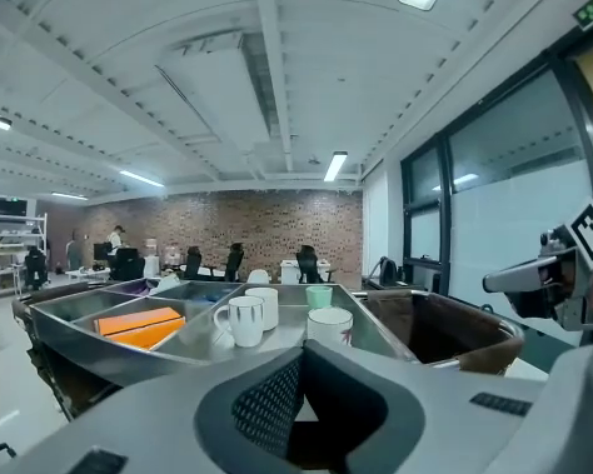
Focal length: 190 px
Q1. Range to the spot at x=410, y=180?
A1. roughly 2.9 m

Q2. If I'm looking through this camera, how far away is the spot at x=328, y=185?
A2. roughly 4.3 m

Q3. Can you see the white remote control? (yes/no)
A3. no

Q4. Can you see the cup? (yes/no)
A4. yes

